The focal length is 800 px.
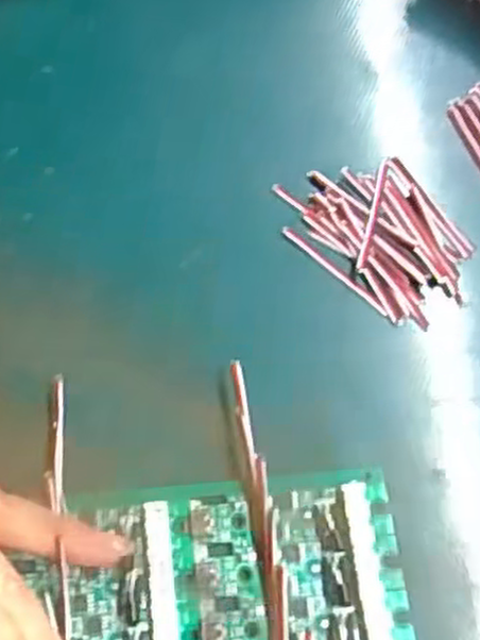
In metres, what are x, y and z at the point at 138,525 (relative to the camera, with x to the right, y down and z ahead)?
(-0.033, 0.066, 0.258)

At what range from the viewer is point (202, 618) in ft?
0.827

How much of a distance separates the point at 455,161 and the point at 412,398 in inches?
3.82

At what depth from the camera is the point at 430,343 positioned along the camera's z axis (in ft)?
0.946

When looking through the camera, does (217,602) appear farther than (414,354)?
No

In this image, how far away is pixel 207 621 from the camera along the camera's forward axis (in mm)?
252

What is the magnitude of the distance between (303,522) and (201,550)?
34 mm

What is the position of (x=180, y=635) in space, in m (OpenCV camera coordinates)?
(-0.019, 0.096, 0.250)

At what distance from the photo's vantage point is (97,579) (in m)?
0.253

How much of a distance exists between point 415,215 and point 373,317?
0.043m

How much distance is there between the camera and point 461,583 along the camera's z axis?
10.36 inches

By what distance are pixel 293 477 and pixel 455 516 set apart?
0.052 meters

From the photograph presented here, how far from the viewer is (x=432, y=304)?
0.294 meters

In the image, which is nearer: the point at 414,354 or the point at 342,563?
the point at 342,563

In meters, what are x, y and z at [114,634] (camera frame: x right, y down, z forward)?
(-0.039, 0.097, 0.249)

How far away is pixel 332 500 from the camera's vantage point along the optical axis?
10.44 inches

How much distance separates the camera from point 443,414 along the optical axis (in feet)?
0.919

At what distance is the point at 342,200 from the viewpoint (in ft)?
0.988

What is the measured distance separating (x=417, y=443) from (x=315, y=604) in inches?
2.45
